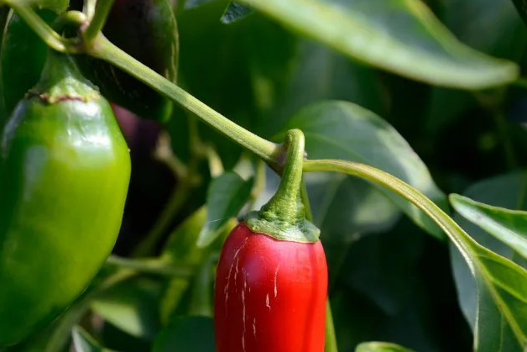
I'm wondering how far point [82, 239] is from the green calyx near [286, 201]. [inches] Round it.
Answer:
About 2 inches apart.
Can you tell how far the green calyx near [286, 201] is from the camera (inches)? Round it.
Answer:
It's 14 inches away.
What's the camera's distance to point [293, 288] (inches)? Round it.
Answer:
It's roughly 14 inches from the lens.
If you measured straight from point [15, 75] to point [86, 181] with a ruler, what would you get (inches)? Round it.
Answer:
Best guess: 2 inches.
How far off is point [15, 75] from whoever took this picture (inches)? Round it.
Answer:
16 inches, roughly.
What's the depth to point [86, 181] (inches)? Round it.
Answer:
Roughly 14 inches.
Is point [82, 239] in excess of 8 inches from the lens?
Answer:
Yes.
